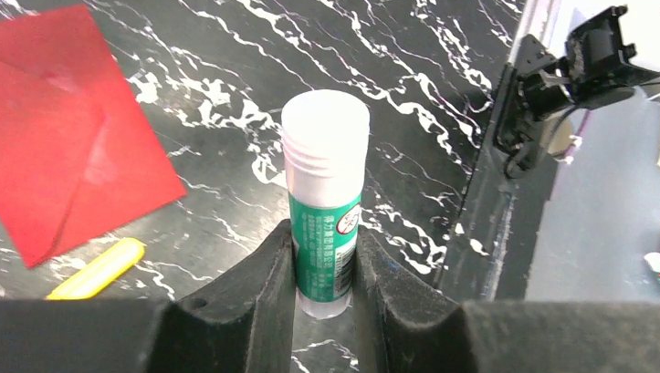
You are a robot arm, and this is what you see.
* **camera depth of pixel column 558, row 49:** 59 centimeters
* **camera depth of the glue stick located at column 323, row 188:** 10 centimeters
* **camera depth of the envelope located at column 42, row 125:** 27 centimeters
* **camera depth of pixel column 475, row 89:** 48 centimeters
* **camera depth of pixel column 403, row 190:** 40 centimeters
* **camera depth of pixel column 419, row 162:** 42 centimeters
